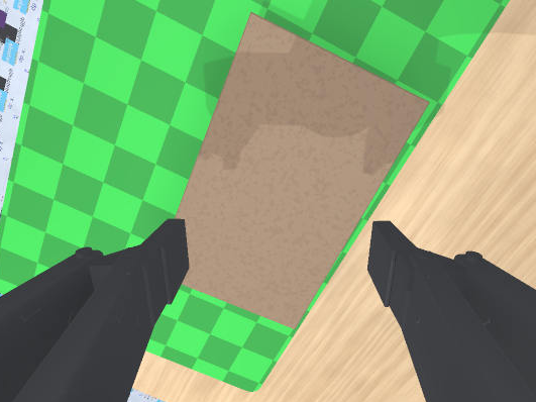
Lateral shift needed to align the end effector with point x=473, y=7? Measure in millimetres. 122mm right
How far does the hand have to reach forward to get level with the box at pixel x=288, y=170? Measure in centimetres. Around 8cm
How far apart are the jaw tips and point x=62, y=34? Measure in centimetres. Around 21cm
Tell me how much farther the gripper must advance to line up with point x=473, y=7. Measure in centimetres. Around 11cm
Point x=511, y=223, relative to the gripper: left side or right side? Right
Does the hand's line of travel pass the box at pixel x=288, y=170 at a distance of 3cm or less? Yes
